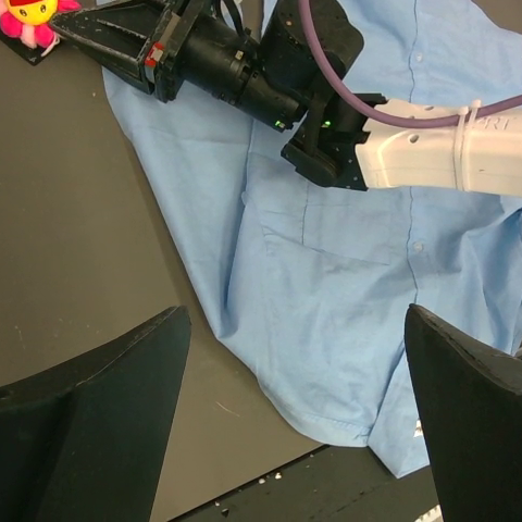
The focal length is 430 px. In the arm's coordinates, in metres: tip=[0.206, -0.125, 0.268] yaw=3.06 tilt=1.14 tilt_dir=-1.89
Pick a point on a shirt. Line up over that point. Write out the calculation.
Shirt: pixel (351, 251)
Going straight down, the gripper lands at: (166, 337)
Error right in the picture ~ 0.192 m
Error up in the picture ~ 0.097 m
Picture right, in the arm's axes = (cos(yaw), sin(yaw)) = (cos(3.06), sin(3.06)) = (-0.997, 0.082)
Picture up, in the arm's axes = (-sin(yaw), cos(yaw)) = (-0.082, -0.997)
Move = error right * picture right + error up * picture up = 0.192 * (-0.997, 0.082) + 0.097 * (-0.082, -0.997) = (-0.199, -0.081) m
Goal = tip + move = (0.206, -0.125) + (-0.199, -0.081) = (0.007, -0.206) m
Distance to move = sqrt((-0.199)**2 + (-0.081)**2) = 0.215 m
Lined up already (within 0.02 m)? 0.215 >= 0.02, so no
